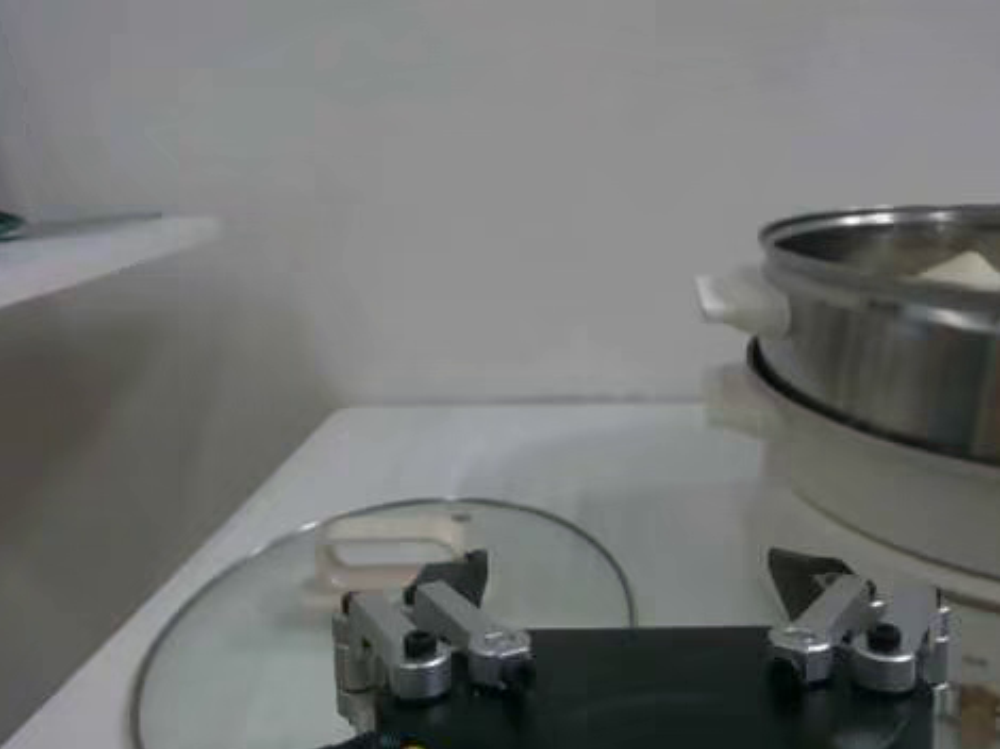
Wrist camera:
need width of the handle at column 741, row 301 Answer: Around 1.8 inches
